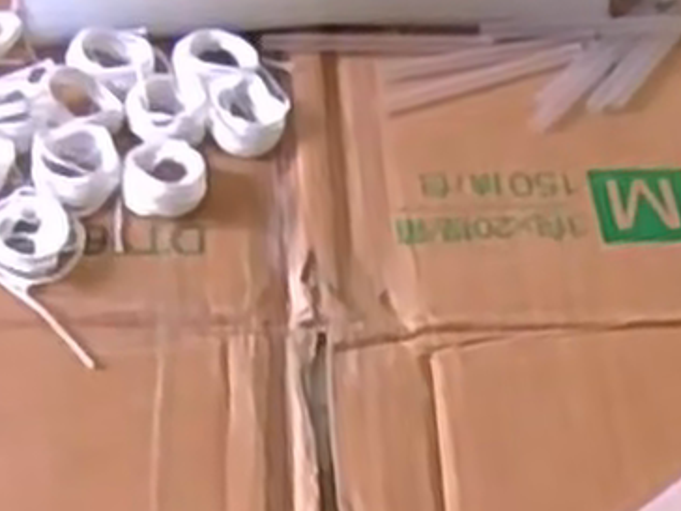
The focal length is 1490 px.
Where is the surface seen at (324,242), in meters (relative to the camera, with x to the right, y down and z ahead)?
(-0.005, -0.004, 0.464)

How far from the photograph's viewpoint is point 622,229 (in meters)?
0.471

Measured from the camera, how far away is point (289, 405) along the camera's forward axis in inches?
16.67

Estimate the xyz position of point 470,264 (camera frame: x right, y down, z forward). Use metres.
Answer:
(0.040, 0.003, 0.457)

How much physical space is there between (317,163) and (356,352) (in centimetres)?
8.1

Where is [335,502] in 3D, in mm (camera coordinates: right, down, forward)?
(-1, 67, 405)

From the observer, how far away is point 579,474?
0.410 meters

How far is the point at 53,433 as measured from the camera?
1.352 feet

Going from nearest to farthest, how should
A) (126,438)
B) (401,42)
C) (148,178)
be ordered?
(126,438) < (148,178) < (401,42)

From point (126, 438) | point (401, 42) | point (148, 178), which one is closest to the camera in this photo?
point (126, 438)

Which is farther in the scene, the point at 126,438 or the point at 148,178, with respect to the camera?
the point at 148,178

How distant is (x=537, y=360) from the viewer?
0.433 meters

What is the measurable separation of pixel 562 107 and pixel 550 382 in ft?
0.388

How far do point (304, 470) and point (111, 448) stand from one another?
0.173 ft

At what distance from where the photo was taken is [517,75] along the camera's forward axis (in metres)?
0.518

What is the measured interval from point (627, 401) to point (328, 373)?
0.086 metres

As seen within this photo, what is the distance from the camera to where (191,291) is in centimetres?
45.0

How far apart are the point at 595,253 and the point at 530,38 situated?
10.1 centimetres

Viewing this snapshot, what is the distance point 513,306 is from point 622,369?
0.038 meters

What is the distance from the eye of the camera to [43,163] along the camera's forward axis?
1.560 feet

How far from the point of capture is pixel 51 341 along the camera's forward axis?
1.419ft
